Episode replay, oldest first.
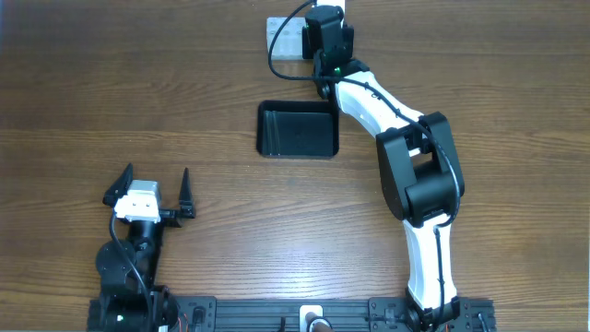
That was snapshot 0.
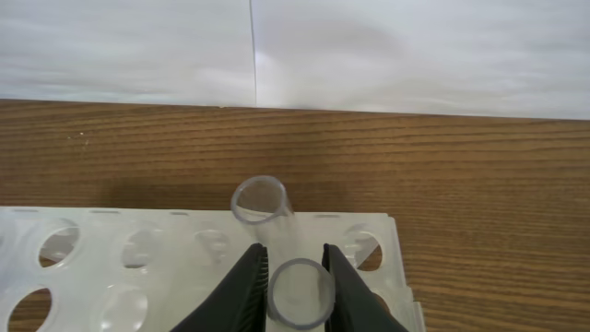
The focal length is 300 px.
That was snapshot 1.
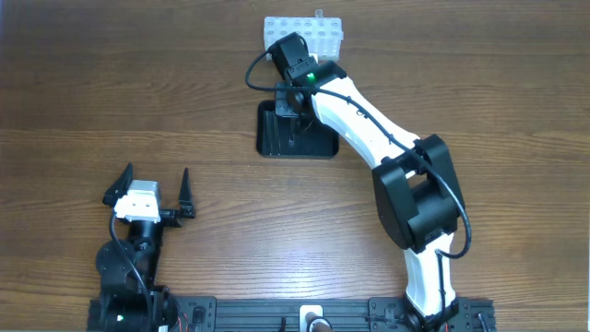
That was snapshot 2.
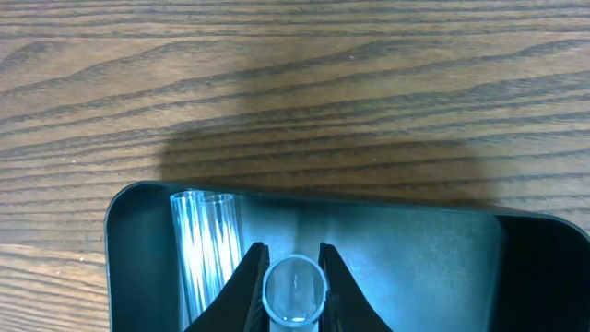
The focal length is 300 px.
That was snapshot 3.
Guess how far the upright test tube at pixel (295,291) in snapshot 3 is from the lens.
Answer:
Roughly 7 cm.
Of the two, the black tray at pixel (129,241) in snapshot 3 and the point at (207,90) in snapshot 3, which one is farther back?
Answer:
The point at (207,90) in snapshot 3 is further.
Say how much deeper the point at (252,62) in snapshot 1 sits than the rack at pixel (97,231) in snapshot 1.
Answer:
About 12 cm further away.
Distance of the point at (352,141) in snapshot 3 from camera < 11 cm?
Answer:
no
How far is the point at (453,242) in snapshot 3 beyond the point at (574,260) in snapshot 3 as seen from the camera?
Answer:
by 4 cm
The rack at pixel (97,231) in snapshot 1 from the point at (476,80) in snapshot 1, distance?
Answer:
approx 29 cm
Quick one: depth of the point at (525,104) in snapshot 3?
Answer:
Approximately 14 cm.
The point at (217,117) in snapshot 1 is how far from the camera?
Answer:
The camera is 28 cm from the point at (217,117) in snapshot 1.
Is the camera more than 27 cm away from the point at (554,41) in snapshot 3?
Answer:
no
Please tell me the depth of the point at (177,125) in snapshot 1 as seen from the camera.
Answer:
I'd estimate 27 cm.
